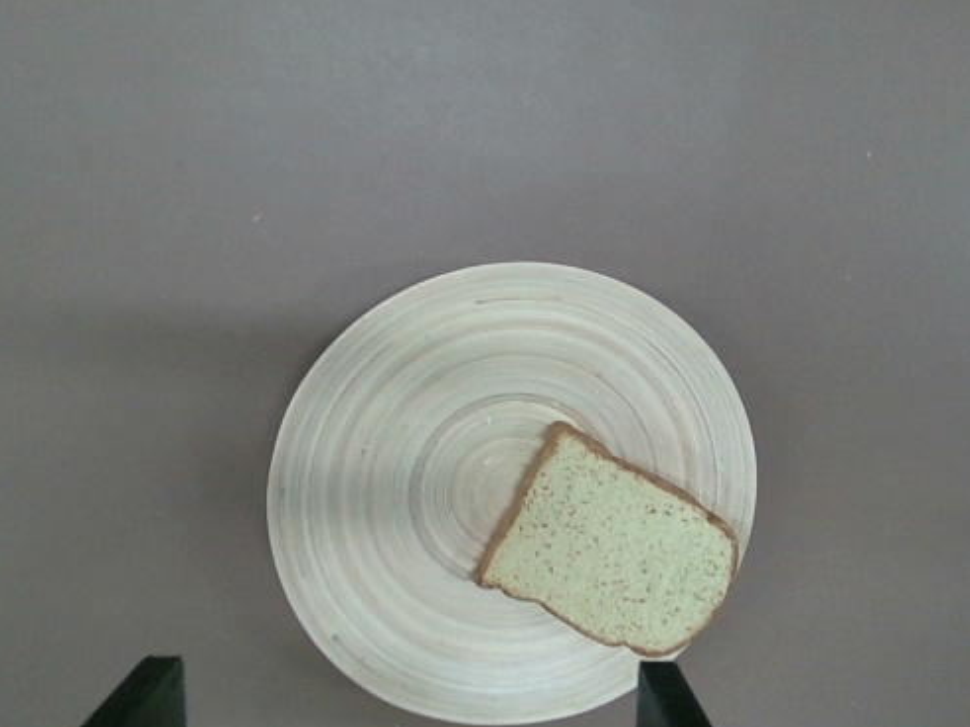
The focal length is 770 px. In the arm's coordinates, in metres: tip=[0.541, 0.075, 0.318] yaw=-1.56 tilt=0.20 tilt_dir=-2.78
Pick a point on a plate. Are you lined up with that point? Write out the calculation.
Plate: pixel (413, 425)
Spot straight below the gripper: (408, 356)
Error right in the image ≈ 0.002 m
Error up in the image ≈ -0.046 m
Image right, in the arm's axes = (cos(yaw), sin(yaw)) = (cos(-1.56), sin(-1.56)) = (0.011, -1.000)
Image up, in the arm's axes = (-sin(yaw), cos(yaw)) = (1.000, 0.011)
Move = error right × image right + error up × image up = 0.002 × (0.011, -1.000) + (-0.046) × (1.000, 0.011) = (-0.046, -0.003) m
Target = tip + move = (0.541, 0.075) + (-0.046, -0.003) = (0.495, 0.072) m
Length of the move = √((-0.046)² + (-0.003)²) = 0.046 m
Lined up (within 0.02 m)? 0.046 ≥ 0.02, so no
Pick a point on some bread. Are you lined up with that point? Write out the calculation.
Bread: pixel (603, 544)
Spot straight below the gripper: (408, 356)
Error right in the image ≈ 0.116 m
Error up in the image ≈ -0.120 m
Image right, in the arm's axes = (cos(yaw), sin(yaw)) = (cos(-1.56), sin(-1.56)) = (0.011, -1.000)
Image up, in the arm's axes = (-sin(yaw), cos(yaw)) = (1.000, 0.011)
Move = error right × image right + error up × image up = 0.116 × (0.011, -1.000) + (-0.120) × (1.000, 0.011) = (-0.119, -0.117) m
Target = tip + move = (0.541, 0.075) + (-0.119, -0.117) = (0.422, -0.042) m
Length of the move = √((-0.119)² + (-0.117)²) = 0.167 m
Lined up (within 0.02 m)? 0.167 ≥ 0.02, so no
